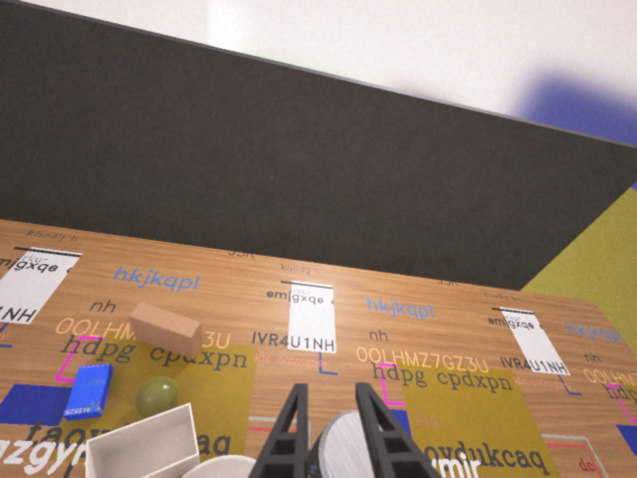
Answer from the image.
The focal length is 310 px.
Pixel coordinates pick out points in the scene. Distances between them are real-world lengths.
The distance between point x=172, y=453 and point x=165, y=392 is 0.062 metres.
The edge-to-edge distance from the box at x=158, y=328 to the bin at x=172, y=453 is 0.070 metres.
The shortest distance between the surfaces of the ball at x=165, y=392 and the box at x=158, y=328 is 0.037 metres.
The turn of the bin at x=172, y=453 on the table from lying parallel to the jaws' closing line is 24°.
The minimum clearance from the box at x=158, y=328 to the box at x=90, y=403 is 0.040 metres.
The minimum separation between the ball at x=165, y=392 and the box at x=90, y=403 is 0.035 metres.
